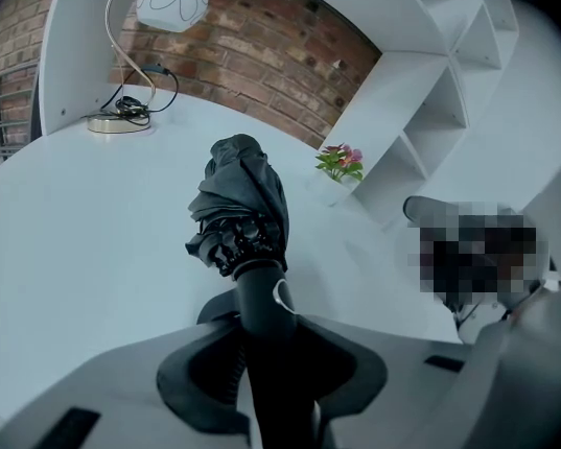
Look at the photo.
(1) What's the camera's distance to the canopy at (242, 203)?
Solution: around 4.2 inches
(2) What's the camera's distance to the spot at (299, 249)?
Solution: around 9.9 inches
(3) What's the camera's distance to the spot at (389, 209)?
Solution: around 21.6 inches
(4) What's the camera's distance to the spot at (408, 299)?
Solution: around 15.2 inches
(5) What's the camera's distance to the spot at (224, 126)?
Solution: around 15.0 inches
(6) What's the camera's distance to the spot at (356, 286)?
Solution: around 10.8 inches
